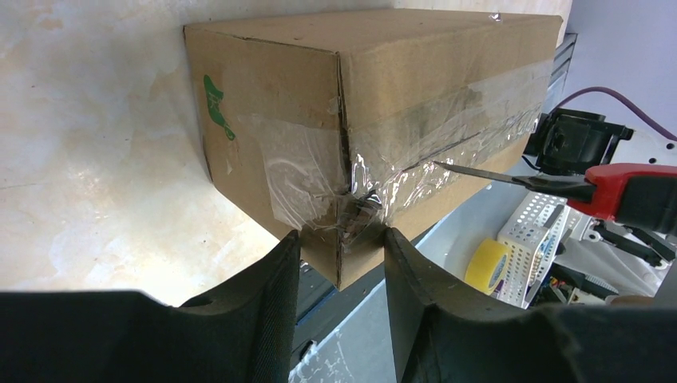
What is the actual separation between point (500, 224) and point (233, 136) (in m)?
0.70

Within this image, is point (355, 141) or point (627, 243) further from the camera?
point (627, 243)

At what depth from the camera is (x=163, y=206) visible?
0.651 ft

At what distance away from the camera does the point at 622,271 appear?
1.30 metres

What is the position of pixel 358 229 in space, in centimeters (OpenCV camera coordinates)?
(0.5, 1.4, 13.0)

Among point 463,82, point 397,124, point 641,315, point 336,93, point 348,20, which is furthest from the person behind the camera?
point 348,20

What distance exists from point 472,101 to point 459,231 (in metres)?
0.44

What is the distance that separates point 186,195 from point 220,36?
0.330 ft

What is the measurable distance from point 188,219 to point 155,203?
0.080 feet

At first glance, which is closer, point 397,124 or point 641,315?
point 641,315

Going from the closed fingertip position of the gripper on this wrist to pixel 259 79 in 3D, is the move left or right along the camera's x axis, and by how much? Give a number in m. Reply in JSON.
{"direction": "left", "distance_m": 0.033}

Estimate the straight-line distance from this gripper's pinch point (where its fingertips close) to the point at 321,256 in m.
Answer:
0.02

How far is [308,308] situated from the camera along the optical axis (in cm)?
33.8

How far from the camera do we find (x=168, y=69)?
0.17 m

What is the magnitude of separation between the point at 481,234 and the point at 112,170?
2.066ft

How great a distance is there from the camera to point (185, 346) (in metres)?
0.04

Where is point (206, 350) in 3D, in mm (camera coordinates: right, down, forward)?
(-19, 22, 48)

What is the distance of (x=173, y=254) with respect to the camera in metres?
0.21

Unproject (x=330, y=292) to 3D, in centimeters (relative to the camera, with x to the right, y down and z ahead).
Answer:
(-1.5, 10.4, 35.5)

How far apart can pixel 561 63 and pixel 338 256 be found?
73.4 centimetres

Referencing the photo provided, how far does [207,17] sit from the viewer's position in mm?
179

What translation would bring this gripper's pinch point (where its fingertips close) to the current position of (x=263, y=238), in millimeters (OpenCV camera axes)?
(-62, 17, 117)

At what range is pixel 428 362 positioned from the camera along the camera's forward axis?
0.232 feet

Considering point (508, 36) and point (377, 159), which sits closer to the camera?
point (377, 159)

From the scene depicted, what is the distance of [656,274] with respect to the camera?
1.22 meters

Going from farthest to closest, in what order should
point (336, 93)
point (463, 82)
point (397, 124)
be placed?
point (463, 82), point (397, 124), point (336, 93)

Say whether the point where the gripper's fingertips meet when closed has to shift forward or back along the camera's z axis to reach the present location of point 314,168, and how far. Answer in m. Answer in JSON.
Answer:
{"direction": "back", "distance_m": 0.024}
